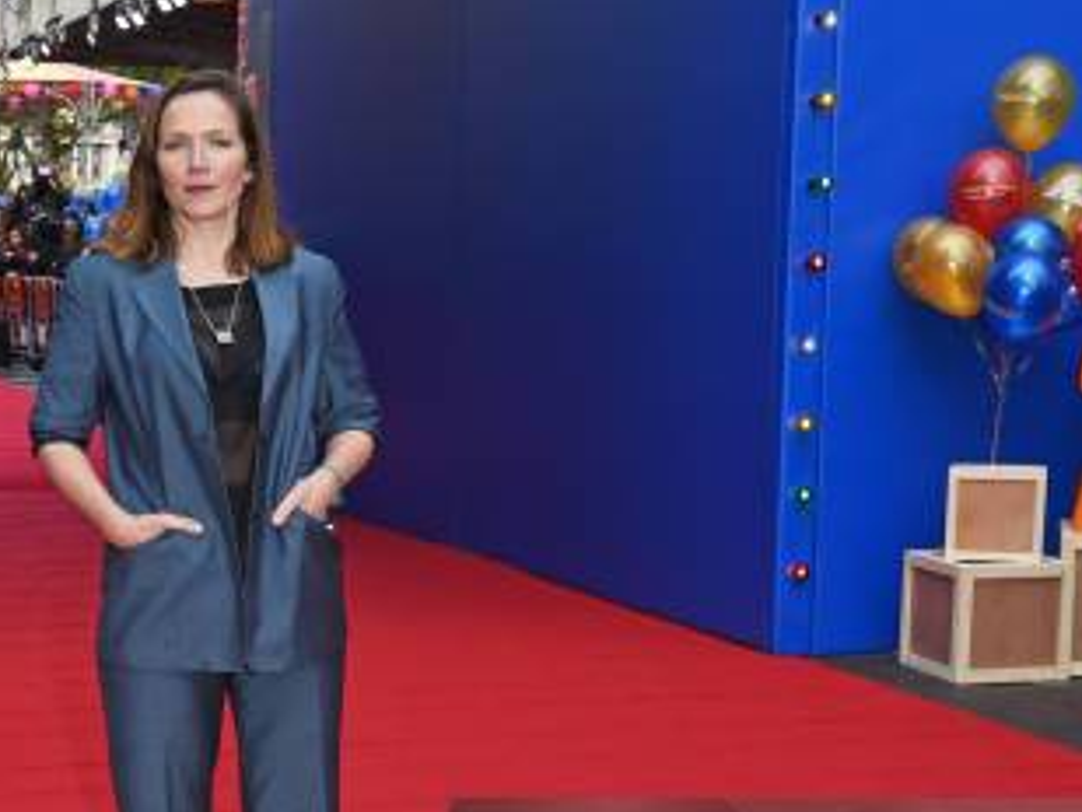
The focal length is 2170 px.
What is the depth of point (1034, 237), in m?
6.68
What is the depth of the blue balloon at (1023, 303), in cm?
667.6
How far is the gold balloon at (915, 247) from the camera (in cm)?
698.2
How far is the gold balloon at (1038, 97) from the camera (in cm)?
680.9
